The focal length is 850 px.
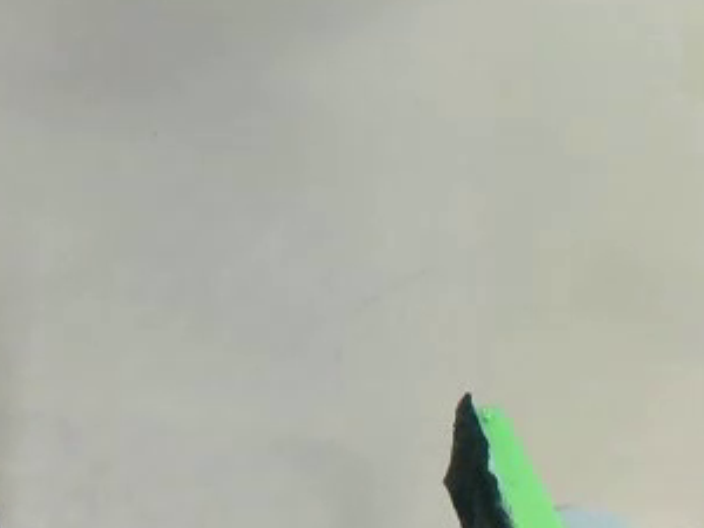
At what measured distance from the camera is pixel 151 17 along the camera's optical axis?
297 millimetres

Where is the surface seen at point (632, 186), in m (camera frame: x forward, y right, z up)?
(0.336, 0.115, 0.031)

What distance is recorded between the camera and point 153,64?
29.8cm

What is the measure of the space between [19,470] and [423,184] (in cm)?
18.5

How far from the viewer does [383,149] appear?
0.315 metres

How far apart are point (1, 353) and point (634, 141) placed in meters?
0.261

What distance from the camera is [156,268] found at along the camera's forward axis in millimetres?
300

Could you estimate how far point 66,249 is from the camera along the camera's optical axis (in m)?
0.294

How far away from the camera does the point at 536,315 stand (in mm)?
329

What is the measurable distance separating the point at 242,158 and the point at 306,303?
0.190 feet

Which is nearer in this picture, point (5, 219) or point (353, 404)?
point (5, 219)

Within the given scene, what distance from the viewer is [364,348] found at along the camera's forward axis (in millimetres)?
316

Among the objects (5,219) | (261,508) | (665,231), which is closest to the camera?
(5,219)

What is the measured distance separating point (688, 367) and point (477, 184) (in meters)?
0.123

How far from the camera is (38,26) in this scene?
0.289 meters

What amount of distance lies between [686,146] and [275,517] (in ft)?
0.738

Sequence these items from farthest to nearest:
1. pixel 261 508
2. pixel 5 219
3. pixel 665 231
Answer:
pixel 665 231 → pixel 261 508 → pixel 5 219

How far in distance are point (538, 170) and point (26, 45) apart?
200mm

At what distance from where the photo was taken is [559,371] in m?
0.332

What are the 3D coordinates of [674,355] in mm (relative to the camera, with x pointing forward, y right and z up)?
(343, 137, -39)

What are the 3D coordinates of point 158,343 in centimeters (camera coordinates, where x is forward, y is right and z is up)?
(30.1, -6.9, -2.9)
